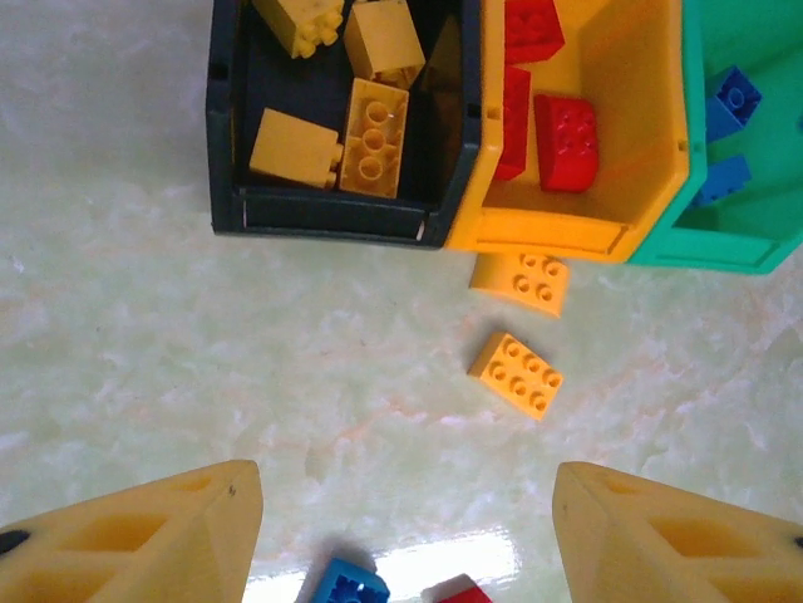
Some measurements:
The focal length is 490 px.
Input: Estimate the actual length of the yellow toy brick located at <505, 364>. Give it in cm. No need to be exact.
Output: 5 centimeters.
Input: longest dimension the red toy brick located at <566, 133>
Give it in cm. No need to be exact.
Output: I'd guess 6 centimeters.
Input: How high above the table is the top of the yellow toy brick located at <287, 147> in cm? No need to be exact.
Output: Its top is 3 centimeters up.
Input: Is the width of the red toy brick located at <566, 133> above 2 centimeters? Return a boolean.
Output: true
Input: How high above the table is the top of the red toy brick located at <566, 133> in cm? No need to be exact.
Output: It reaches 3 centimeters.
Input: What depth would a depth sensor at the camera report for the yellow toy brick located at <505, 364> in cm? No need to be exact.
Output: Roughly 29 centimeters from the viewpoint.
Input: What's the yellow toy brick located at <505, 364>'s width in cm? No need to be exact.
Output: Something like 3 centimeters.
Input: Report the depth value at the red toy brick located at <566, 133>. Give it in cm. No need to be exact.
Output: 31 centimeters from the camera.
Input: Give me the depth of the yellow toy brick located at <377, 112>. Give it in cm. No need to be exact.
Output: The depth is 28 centimeters.
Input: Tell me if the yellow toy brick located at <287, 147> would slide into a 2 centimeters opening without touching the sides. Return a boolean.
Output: false
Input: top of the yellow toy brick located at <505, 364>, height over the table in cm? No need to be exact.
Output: It reaches 2 centimeters.
